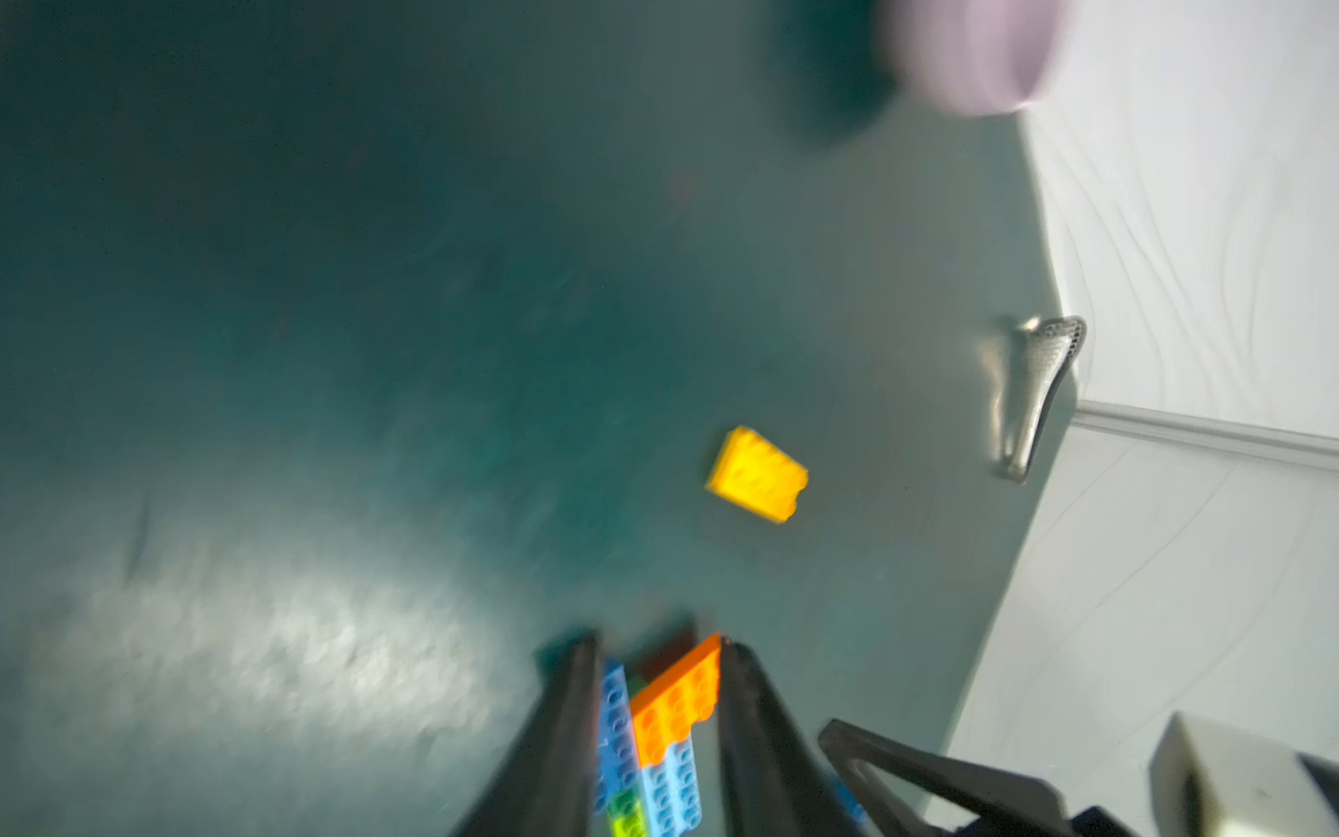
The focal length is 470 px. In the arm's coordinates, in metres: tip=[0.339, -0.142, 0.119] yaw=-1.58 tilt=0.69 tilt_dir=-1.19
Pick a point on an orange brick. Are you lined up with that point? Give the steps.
Orange brick: pixel (676, 702)
Where the gripper would land if lowered vertically: (494, 498)
Error right in the picture ~ 0.074 m
Error up in the picture ~ -0.115 m
Picture right, in the arm's axes = (cos(yaw), sin(yaw)) = (cos(-1.58), sin(-1.58)) = (-0.009, -1.000)
Picture up, in the arm's axes = (-sin(yaw), cos(yaw)) = (1.000, -0.009)
Move = error right * picture right + error up * picture up = 0.074 * (-0.009, -1.000) + (-0.115) * (1.000, -0.009) = (-0.116, -0.073) m
New position = tip + move = (0.339, -0.142) + (-0.116, -0.073) = (0.223, -0.215) m
Length of the move = sqrt((-0.116)**2 + (-0.073)**2) = 0.137 m
Lined up (within 0.02 m)? 0.137 >= 0.02, so no
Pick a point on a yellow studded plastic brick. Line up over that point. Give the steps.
Yellow studded plastic brick: pixel (760, 478)
Where the gripper would land if lowered vertically: (494, 498)
Error right in the picture ~ 0.140 m
Error up in the picture ~ -0.023 m, ignoring height (the point only appears above the landing spot because of the viewpoint)
Picture right, in the arm's axes = (cos(yaw), sin(yaw)) = (cos(-1.58), sin(-1.58)) = (-0.009, -1.000)
Picture up, in the arm's axes = (-sin(yaw), cos(yaw)) = (1.000, -0.009)
Move = error right * picture right + error up * picture up = 0.140 * (-0.009, -1.000) + (-0.023) * (1.000, -0.009) = (-0.024, -0.140) m
New position = tip + move = (0.339, -0.142) + (-0.024, -0.140) = (0.315, -0.282) m
Length of the move = sqrt((-0.024)**2 + (-0.140)**2) = 0.142 m
Lined up before the move (within 0.02 m)? 0.142 >= 0.02, so no
